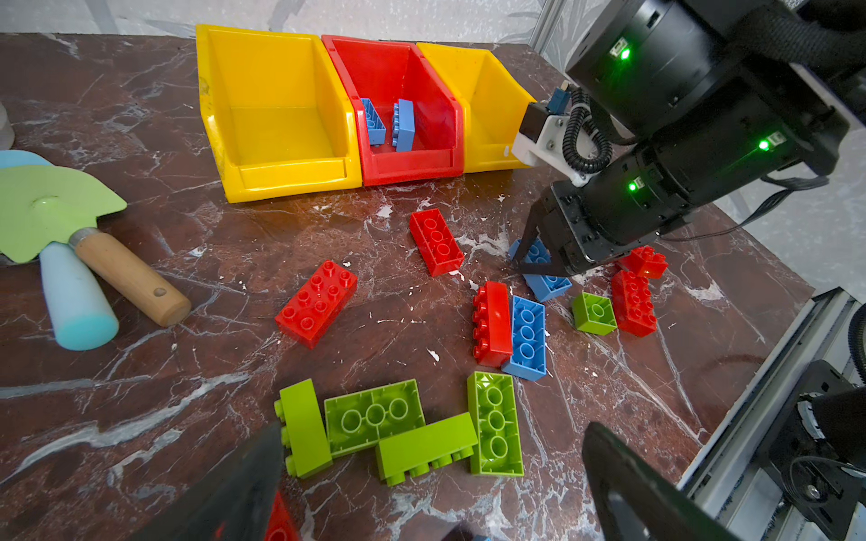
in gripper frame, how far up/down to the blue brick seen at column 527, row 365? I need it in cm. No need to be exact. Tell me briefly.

Move 10 cm down.

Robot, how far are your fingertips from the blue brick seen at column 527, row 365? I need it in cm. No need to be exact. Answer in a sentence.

Measured at the fingertips, my distance to the blue brick seen at column 527, row 365 is 19 cm.

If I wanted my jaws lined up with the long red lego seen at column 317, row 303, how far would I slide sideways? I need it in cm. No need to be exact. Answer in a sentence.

To line the gripper up with the long red lego seen at column 317, row 303, it needs to move 9 cm left.

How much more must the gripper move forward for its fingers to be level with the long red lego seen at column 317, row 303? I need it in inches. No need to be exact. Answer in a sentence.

The approach-axis offset between the TCP and the long red lego seen at column 317, row 303 is 6 in.

